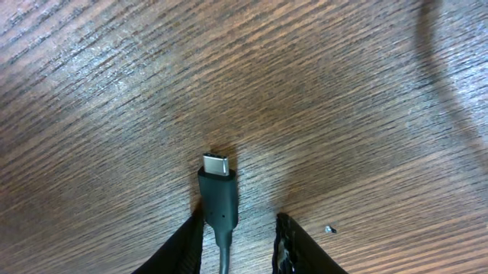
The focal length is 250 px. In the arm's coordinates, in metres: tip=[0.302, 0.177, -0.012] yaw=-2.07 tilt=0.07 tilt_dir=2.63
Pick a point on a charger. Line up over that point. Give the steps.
Charger: at (218, 195)
Spot straight below the gripper: (241, 226)
Gap right in the picture ≈ -0.008 m
Gap up in the picture ≈ 0.019 m
Picture right, in the arm's axes = (cos(yaw), sin(yaw)) = (cos(-2.07), sin(-2.07)) = (-0.479, -0.878)
Picture up, in the arm's axes = (-sin(yaw), cos(yaw)) = (0.878, -0.479)
Move = gap right × picture right + gap up × picture up = -0.008 × (-0.479, -0.878) + 0.019 × (0.878, -0.479) = (0.021, -0.002) m
Goal = tip + move = (0.302, 0.177) + (0.021, -0.002) = (0.323, 0.175) m
Distance to move = √(0.021² + (-0.002)²) = 0.021 m
Lined up before the move (within 0.02 m)? 0.021 ≥ 0.02, so no
